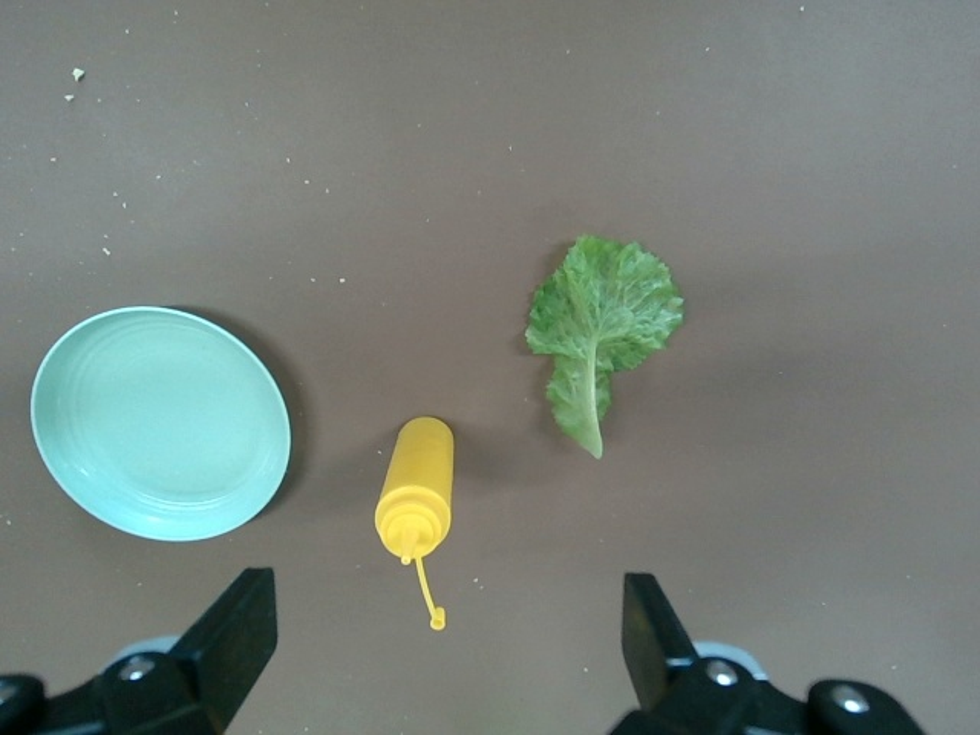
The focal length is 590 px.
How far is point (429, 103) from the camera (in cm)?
43.1
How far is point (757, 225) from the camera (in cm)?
46.7
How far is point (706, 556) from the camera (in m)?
0.549
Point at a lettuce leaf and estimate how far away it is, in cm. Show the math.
Pixel: (607, 310)
Opposite edges: (551, 403), (643, 249)
Span in the image = sqrt((643 - 551)**2 + (403 - 249)**2) = 179 px
Real span ~ 14.1 cm
Depth = focal length * real span / span in the image = 590 * 14.1 / 179 = 46.5 cm
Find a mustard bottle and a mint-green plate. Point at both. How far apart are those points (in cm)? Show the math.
Mustard bottle: pixel (414, 513), depth ~ 35.5 cm
Mint-green plate: pixel (161, 420), depth ~ 48.3 cm
Difference across the image ~ 23.0 cm
Depth difference = 48.3 - 35.5 = 12.8 cm
Straight-line distance = sqrt(difference across the image**2 + depth difference**2) = sqrt(23.0**2 + 12.8**2) = 26.3 cm
